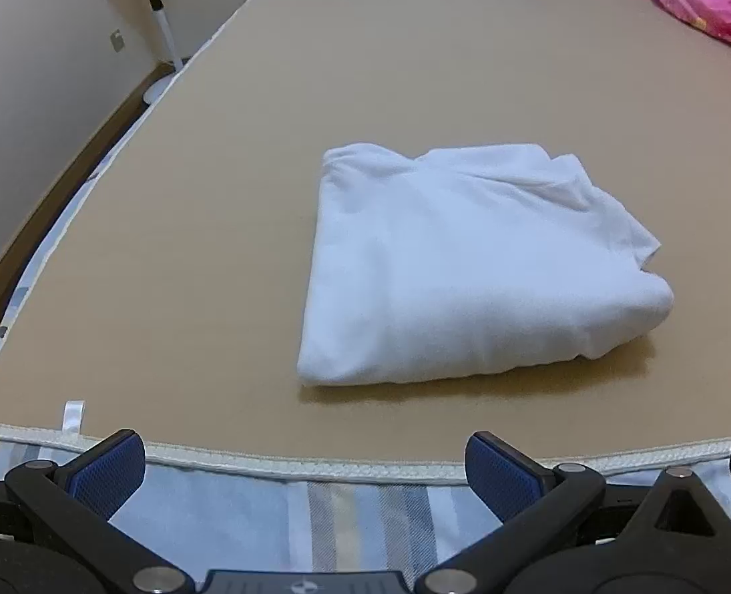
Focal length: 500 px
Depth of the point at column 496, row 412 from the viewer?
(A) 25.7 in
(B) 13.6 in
B

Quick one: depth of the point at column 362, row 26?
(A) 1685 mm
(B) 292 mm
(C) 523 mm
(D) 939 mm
D

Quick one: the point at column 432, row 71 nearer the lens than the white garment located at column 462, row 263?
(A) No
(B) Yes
A

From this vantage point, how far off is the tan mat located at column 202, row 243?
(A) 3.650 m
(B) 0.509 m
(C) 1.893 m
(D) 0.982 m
B

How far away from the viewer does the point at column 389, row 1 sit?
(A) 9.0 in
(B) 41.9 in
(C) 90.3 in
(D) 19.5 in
B

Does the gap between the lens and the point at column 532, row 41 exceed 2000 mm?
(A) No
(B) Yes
A

